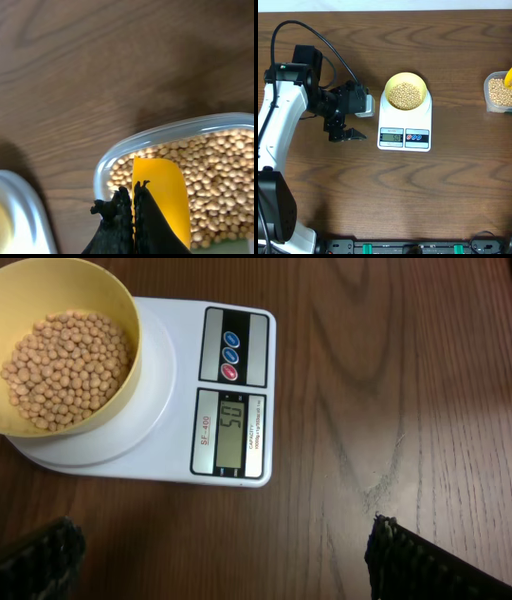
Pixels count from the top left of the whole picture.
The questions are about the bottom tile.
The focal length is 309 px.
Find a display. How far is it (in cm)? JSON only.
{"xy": [231, 429], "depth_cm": 24.0}
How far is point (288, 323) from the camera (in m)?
0.283
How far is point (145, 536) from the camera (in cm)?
23.9
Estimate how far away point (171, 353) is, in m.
0.243
